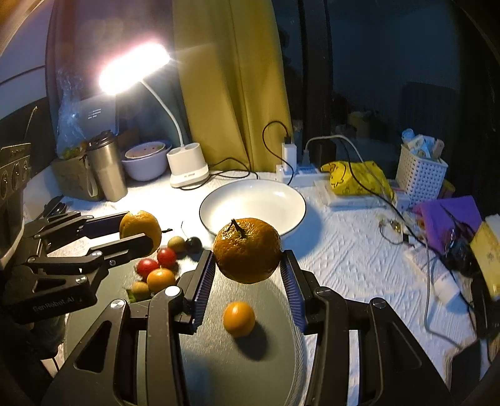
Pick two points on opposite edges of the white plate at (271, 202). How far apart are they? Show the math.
True size ~ 17.8 cm
Edge pixels: (200, 205), (305, 209)
Size in pixels = sqrt((305 - 200)**2 + (209 - 205)**2) = 105 px
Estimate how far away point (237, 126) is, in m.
0.42
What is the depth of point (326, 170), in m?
0.38
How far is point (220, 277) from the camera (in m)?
0.23
